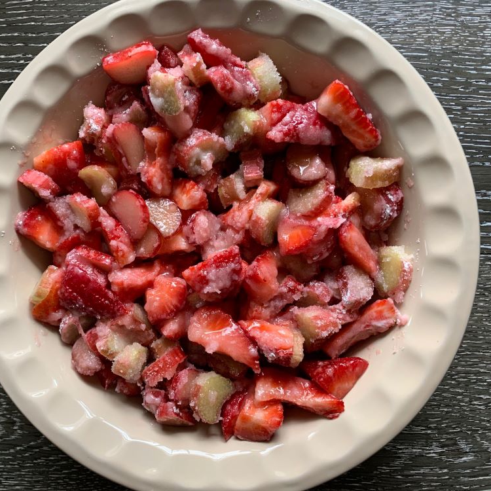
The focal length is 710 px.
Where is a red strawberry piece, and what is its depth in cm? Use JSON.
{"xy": [296, 393], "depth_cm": 35.0}
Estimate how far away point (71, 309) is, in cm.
36.2
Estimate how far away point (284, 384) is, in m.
0.35
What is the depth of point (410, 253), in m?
0.36
